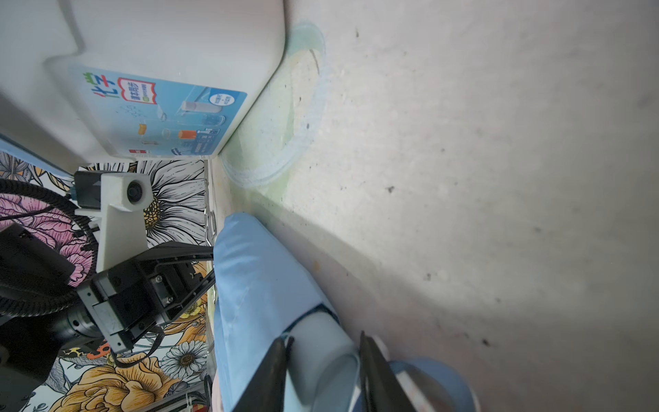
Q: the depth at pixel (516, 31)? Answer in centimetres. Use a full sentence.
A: Relative to the camera, pixel (516, 31) sits at a depth of 6.2 cm.
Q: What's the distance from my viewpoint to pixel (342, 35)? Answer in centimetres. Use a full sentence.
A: Pixel (342, 35) sits 11.7 cm from the camera.
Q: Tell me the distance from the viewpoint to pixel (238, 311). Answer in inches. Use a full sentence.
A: The z-distance from the camera to pixel (238, 311) is 5.0 in.
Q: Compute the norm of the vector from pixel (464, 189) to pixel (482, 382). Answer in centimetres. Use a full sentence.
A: Taking depth into account, pixel (464, 189) and pixel (482, 382) are 5.9 cm apart.
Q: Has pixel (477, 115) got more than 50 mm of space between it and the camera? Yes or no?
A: yes
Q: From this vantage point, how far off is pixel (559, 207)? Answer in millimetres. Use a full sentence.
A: The z-distance from the camera to pixel (559, 207) is 57 mm.
